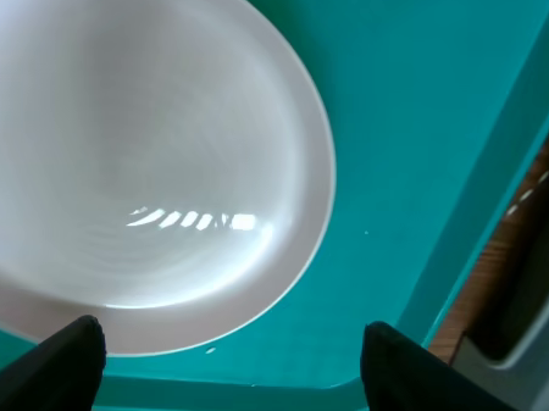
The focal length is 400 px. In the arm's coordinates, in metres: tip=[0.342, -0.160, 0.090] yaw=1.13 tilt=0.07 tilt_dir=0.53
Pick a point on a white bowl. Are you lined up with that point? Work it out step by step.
White bowl: pixel (93, 146)
Going straight down, the gripper lands at: (220, 170)
Error right in the picture ≈ -0.056 m
Error up in the picture ≈ 0.012 m
Picture right, in the arm's axes = (cos(yaw), sin(yaw)) = (cos(1.13), sin(1.13)) = (0.427, 0.904)
Picture up, in the arm's axes = (-sin(yaw), cos(yaw)) = (-0.904, 0.427)
Move = error right × picture right + error up × picture up = -0.056 × (0.427, 0.904) + 0.012 × (-0.904, 0.427) = (-0.035, -0.045) m
New position = tip + move = (0.342, -0.160) + (-0.035, -0.045) = (0.307, -0.205) m
Distance to move = √((-0.035)² + (-0.045)²) = 0.057 m
Lined up (within 0.02 m)? 0.057 ≥ 0.02, so no
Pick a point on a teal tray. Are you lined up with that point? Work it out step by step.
Teal tray: pixel (445, 56)
Going straight down, the gripper lands at: (220, 170)
Error right in the picture ≈ 0.092 m
Error up in the picture ≈ 0.050 m
Picture right, in the arm's axes = (cos(yaw), sin(yaw)) = (cos(1.13), sin(1.13)) = (0.427, 0.904)
Picture up, in the arm's axes = (-sin(yaw), cos(yaw)) = (-0.904, 0.427)
Move = error right × picture right + error up × picture up = 0.092 × (0.427, 0.904) + 0.050 × (-0.904, 0.427) = (-0.006, 0.105) m
New position = tip + move = (0.342, -0.160) + (-0.006, 0.105) = (0.336, -0.055) m
Distance to move = √((-0.006)² + 0.105²) = 0.105 m
Lined up (within 0.02 m)? 0.105 ≥ 0.02, so no
